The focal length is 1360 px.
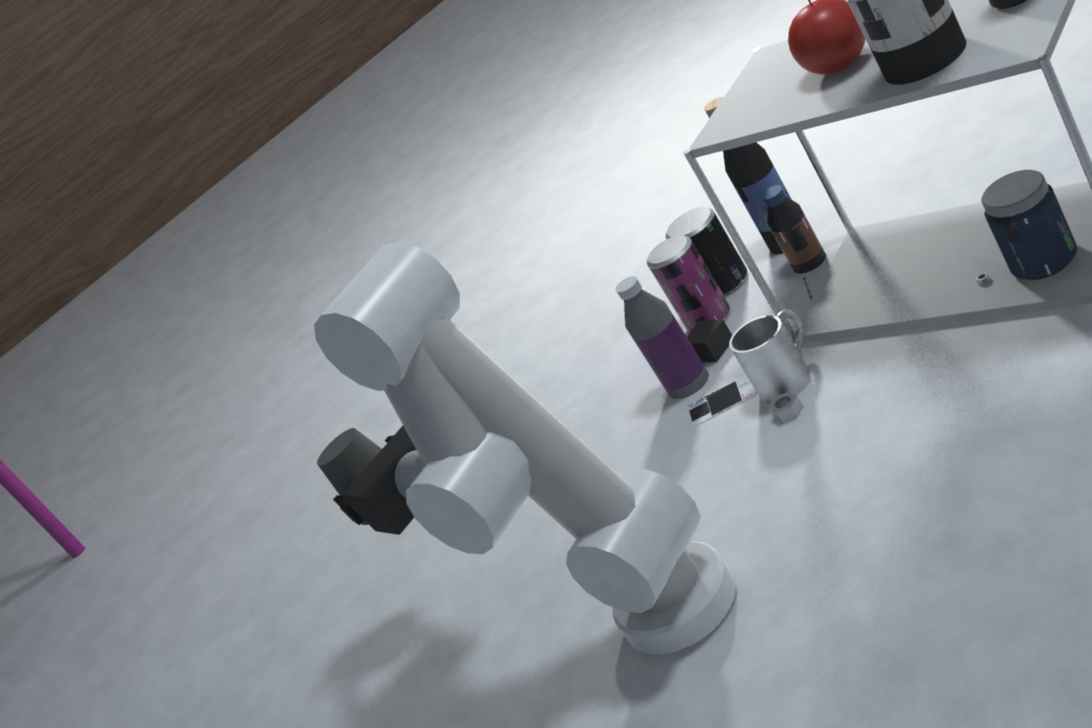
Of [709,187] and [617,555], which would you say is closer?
[617,555]

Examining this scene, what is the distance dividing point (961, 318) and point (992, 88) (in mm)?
544

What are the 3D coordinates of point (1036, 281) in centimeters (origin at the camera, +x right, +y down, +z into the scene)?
(53.9, -9.0, 149.0)

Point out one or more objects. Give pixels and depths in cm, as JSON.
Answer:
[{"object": "jar", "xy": [1028, 225], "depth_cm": 144.8}]

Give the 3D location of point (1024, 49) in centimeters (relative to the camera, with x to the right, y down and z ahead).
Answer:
(45.8, -30.1, 129.8)

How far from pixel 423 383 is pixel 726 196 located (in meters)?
0.966

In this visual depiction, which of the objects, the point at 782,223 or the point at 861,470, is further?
the point at 782,223

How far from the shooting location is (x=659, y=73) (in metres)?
2.705

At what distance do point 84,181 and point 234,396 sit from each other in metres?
1.557

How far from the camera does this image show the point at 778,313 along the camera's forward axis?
1.605m

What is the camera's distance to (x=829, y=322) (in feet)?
5.404

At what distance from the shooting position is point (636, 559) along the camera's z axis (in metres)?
1.288

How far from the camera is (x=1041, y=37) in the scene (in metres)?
1.300

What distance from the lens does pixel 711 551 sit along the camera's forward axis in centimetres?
138.6

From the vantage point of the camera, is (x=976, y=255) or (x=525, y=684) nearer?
(x=525, y=684)

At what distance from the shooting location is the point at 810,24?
1.449m

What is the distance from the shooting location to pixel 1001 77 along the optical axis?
1300 millimetres

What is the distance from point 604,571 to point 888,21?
23.97 inches
